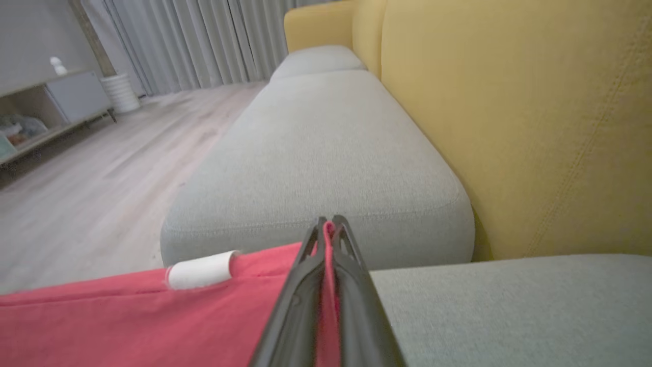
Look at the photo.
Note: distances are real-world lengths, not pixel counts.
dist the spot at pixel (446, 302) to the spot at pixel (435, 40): 61.4 centimeters.
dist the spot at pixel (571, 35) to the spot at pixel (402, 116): 41.0 centimeters.
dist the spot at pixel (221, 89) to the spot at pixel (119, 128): 118.6 centimeters.
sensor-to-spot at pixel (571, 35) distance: 25.7 centimeters.
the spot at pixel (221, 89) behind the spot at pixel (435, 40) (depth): 236.0 centimeters.
